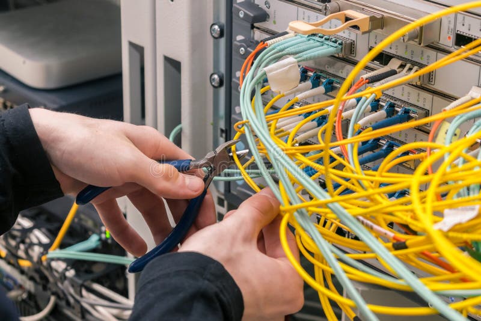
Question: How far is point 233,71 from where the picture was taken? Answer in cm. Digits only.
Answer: 100.0

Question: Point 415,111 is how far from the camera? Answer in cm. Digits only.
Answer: 85.8

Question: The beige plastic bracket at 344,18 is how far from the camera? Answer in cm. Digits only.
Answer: 85.8

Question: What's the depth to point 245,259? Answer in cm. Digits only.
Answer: 77.9

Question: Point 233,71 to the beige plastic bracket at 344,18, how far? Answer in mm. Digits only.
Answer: 175

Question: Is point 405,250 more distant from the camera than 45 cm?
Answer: yes

